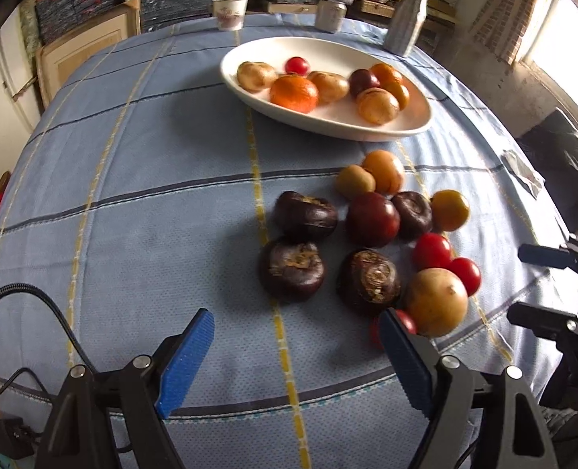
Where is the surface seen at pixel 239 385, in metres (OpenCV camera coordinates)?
(-0.029, 0.086, 0.120)

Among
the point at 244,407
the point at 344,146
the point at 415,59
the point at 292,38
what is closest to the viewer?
the point at 244,407

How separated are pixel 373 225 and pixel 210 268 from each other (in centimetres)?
10.9

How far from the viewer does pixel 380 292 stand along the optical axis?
0.136 meters

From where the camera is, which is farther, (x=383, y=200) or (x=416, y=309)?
(x=383, y=200)

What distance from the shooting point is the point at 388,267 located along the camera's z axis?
0.476 feet

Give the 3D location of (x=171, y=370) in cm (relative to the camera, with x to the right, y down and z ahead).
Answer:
(-4.0, 4.5, 6.8)

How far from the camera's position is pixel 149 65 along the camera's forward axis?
295 mm

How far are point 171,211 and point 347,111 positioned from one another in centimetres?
20.3

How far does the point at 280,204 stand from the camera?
158mm

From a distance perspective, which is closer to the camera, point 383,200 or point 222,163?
point 383,200

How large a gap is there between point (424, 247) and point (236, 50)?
30.3 centimetres

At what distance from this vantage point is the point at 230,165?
199mm

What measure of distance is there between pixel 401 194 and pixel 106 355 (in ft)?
0.820

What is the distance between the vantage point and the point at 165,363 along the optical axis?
2.71 inches

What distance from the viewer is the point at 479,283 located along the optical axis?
0.459ft

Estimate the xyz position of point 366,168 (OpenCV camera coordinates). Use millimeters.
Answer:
(63, -55, 189)

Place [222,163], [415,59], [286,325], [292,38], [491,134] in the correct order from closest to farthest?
1. [286,325]
2. [222,163]
3. [292,38]
4. [491,134]
5. [415,59]

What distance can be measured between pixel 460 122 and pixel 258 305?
408 mm

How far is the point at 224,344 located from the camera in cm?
13.3

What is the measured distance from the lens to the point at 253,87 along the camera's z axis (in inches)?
8.74

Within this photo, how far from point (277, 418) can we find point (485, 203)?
0.298 metres
